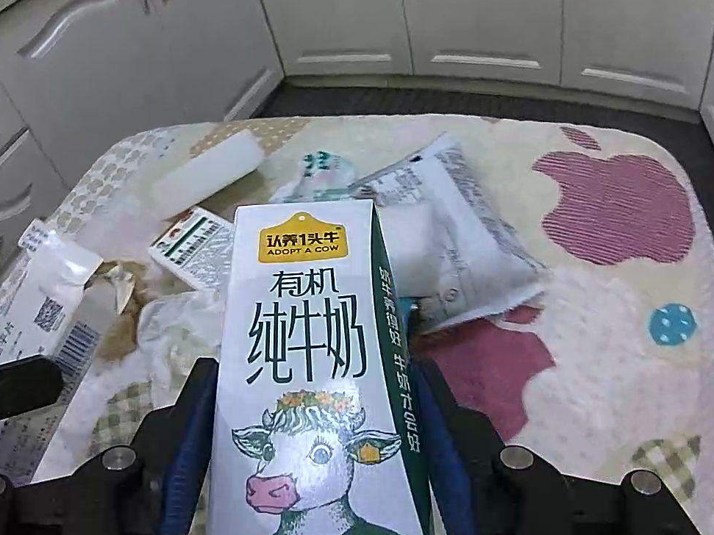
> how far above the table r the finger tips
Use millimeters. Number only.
100
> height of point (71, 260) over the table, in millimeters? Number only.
123
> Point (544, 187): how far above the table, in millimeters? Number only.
0
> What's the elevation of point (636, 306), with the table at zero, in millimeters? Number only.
0
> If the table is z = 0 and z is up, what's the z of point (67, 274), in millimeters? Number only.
122
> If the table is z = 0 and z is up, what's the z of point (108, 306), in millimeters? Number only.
106
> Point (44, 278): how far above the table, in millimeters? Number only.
123
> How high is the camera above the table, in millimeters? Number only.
217
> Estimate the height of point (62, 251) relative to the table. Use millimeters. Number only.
126
